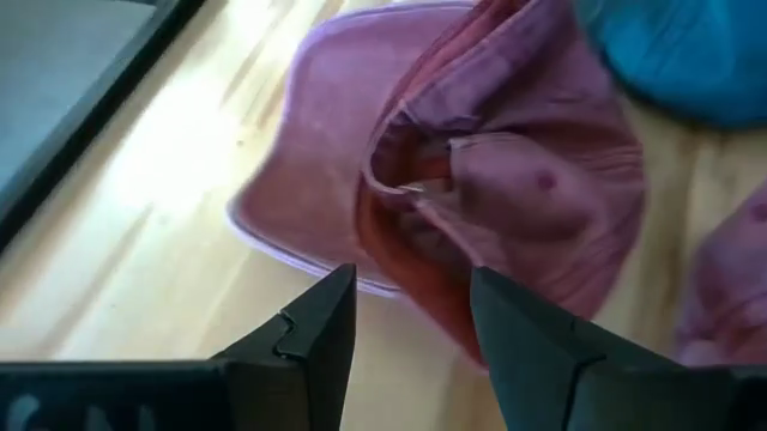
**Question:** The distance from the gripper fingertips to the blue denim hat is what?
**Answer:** About 219 millimetres

